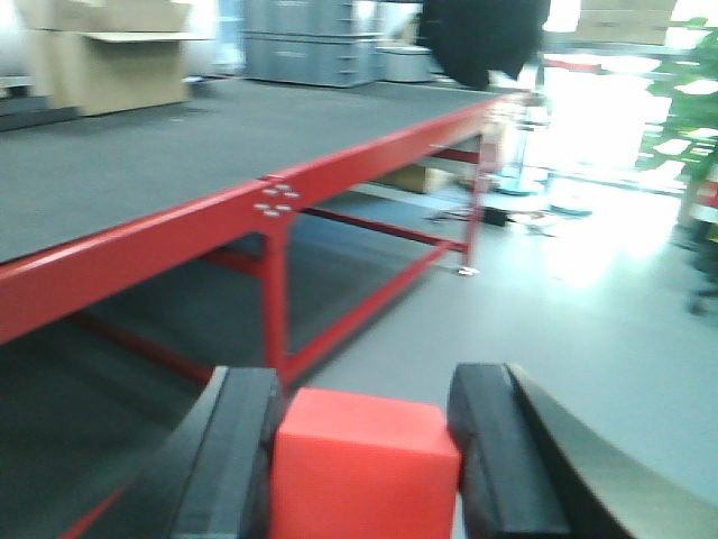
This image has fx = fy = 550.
(1) How much distance lies between the cardboard box at x=101, y=73 and the magnetic block at x=367, y=466, point to point?
(1) 3.5 feet
(2) 5.4 feet
Solution: 2
(2) will need to grip the grey crate at x=342, y=62, how wide is it
(1) 0.6 feet
(2) 0.3 feet
(3) 0.2 feet
Solution: 1
(3) Which has the lower depth value, the magnetic block at x=367, y=466 or the cardboard box at x=101, y=73?
(1) the magnetic block
(2) the cardboard box
Solution: 1
(4) Estimate the physical length of the grey crate at x=342, y=62 from the picture.
(1) 3.6 feet
(2) 7.5 feet
(3) 0.9 feet
(4) 1.8 feet
Solution: 4
